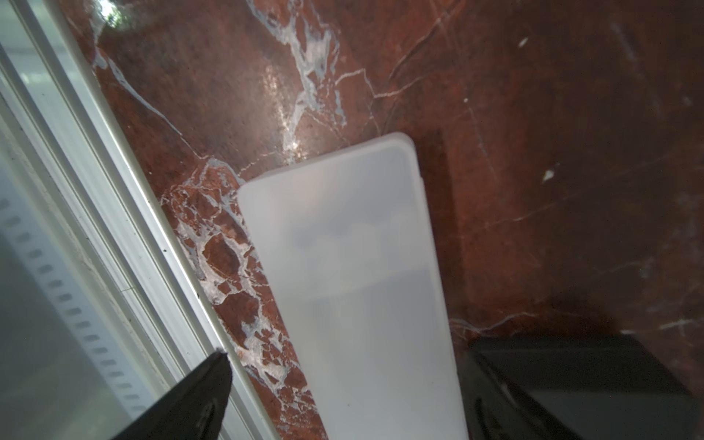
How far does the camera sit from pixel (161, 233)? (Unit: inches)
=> 6 inches.
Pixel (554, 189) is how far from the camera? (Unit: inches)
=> 4 inches.
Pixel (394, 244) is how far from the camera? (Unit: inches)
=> 3 inches.
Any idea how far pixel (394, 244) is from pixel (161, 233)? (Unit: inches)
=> 5 inches.
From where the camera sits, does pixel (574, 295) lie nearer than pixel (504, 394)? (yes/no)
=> No.
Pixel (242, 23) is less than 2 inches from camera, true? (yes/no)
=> No.
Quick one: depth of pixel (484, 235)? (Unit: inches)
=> 4 inches.
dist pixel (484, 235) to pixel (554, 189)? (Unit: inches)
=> 1 inch.
